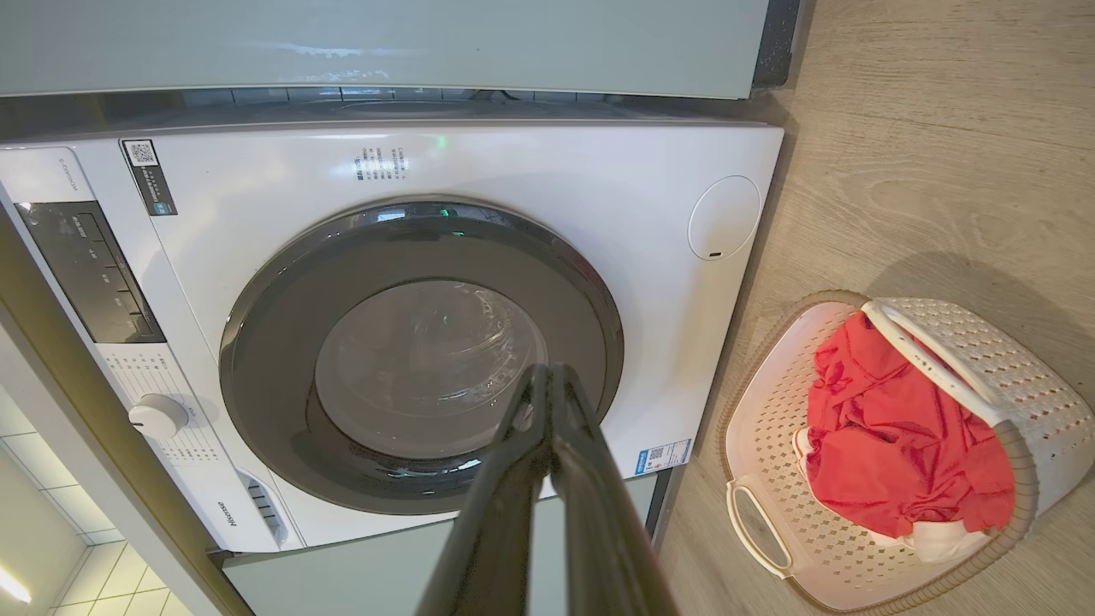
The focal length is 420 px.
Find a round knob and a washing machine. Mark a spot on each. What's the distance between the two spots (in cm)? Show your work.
Round knob: pixel (157, 416), depth: about 46.0 cm
Washing machine: pixel (321, 266), depth: about 41.1 cm
Offset in the image plane: about 27.1 cm
Depth offset = 46.0 - 41.1 = 4.9 cm
Straight-line distance = sqrt(offset in the image plane^2 + depth offset^2) = sqrt(27.1^2 + 4.9^2) = 27.5 cm
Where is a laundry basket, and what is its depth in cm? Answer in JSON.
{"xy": [865, 578], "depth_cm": 39.7}
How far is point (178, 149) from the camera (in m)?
0.369
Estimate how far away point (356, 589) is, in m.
0.735
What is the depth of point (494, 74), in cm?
41.8
